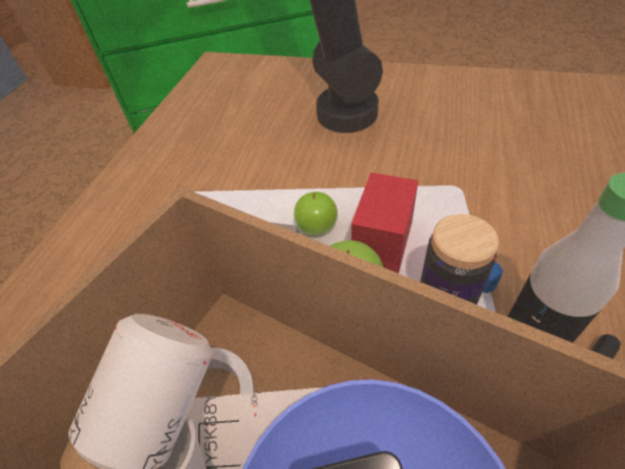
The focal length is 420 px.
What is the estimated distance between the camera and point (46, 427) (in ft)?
1.15

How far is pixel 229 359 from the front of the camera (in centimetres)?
43.9

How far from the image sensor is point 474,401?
37.9 cm

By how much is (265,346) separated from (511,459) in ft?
0.86

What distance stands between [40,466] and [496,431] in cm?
40.7

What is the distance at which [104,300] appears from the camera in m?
0.36

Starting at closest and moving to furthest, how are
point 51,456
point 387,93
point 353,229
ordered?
1. point 51,456
2. point 353,229
3. point 387,93

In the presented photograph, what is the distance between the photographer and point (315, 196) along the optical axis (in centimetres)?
54.8

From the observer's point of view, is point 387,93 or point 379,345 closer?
point 379,345

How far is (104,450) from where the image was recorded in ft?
0.79

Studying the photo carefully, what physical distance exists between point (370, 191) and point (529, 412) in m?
0.28

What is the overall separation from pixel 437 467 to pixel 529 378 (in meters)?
0.10

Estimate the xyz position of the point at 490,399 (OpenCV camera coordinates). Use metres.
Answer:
(0.153, 0.141, 0.361)

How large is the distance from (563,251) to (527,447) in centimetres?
19.0

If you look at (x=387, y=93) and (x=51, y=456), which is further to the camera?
(x=387, y=93)

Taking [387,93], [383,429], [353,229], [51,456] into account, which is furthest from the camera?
[387,93]

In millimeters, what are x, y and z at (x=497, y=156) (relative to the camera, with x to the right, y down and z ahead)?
(289, -121, 659)

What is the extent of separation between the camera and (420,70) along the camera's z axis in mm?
845

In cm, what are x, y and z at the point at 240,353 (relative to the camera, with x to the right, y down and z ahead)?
(-8.0, 13.2, 46.8)

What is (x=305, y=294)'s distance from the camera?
40.6 centimetres

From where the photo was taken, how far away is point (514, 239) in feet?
1.80

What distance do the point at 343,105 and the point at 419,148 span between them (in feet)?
0.48

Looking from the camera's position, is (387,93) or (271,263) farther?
(387,93)
